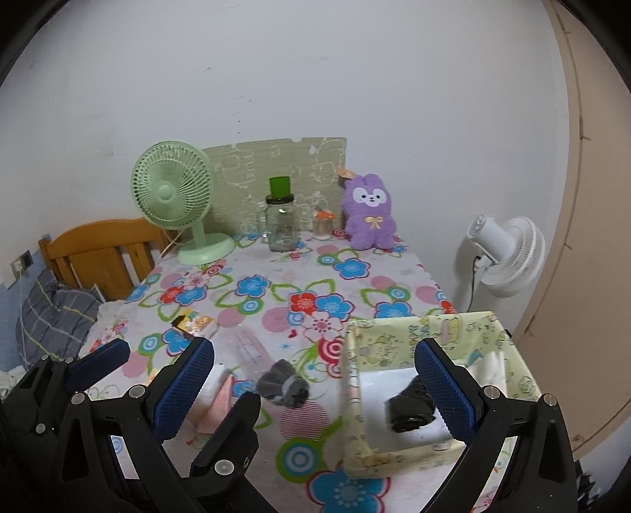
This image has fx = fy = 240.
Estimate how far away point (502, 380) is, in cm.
17.8
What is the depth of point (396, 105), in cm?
55.2
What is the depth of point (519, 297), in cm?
94.5
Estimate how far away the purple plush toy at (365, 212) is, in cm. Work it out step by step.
Real span ≈ 12.2 cm
Endpoints: (346, 216), (391, 209)
Span in pixels = sqrt((391 - 346)^2 + (216 - 209)^2) = 46 px
Distance = focal length * real span / span in pixels = 240 * 12.2 / 46 = 63.7 cm
